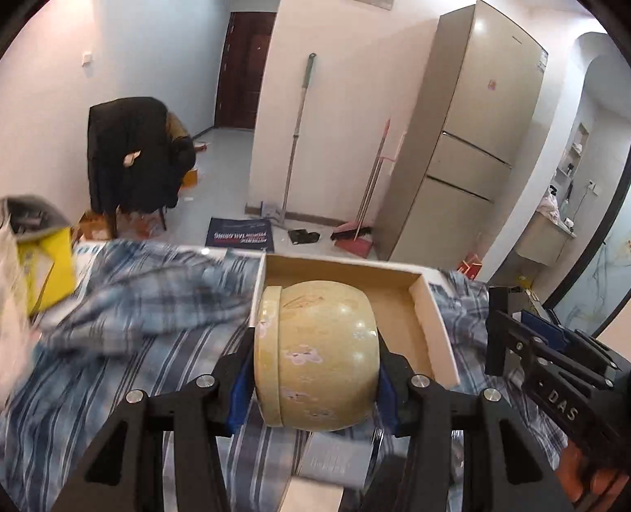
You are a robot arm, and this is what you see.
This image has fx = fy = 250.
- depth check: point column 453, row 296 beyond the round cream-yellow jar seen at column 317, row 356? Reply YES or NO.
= YES
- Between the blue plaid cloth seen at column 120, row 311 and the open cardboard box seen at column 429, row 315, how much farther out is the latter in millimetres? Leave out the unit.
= 106
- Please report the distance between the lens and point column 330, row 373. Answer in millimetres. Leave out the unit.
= 80
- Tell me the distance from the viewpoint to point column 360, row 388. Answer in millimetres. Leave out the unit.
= 82
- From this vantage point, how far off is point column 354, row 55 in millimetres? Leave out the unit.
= 1121
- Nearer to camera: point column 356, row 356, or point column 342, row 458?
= point column 356, row 356
